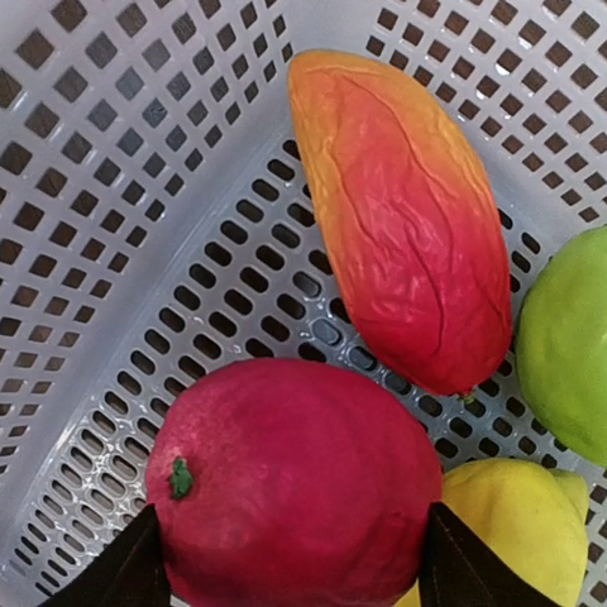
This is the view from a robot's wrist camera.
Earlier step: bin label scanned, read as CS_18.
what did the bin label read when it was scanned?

The bin label read CS_18.

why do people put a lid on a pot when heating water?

A lid traps heat and steam, so the water boils faster.

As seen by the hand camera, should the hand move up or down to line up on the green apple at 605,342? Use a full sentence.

To line up on the green apple at 605,342, the camera view shows the gripper should go up.

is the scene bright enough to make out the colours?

yes, well lit

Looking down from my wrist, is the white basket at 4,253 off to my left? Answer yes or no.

Yes

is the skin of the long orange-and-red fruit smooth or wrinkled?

wrinkled and creased

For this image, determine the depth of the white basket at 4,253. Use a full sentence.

The depth at the white basket at 4,253 is 0.09 m.

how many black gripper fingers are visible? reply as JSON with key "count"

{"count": 2}

